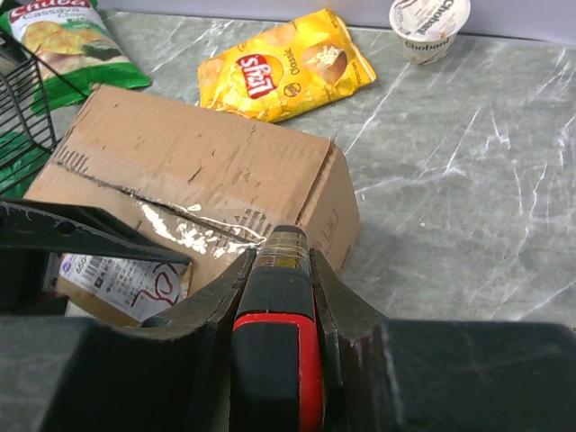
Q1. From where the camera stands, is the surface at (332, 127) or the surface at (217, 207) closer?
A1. surface at (217, 207)

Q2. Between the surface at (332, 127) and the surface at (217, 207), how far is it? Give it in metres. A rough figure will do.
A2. 0.27

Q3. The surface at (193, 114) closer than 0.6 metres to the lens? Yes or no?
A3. yes

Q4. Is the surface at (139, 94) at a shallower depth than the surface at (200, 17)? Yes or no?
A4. yes

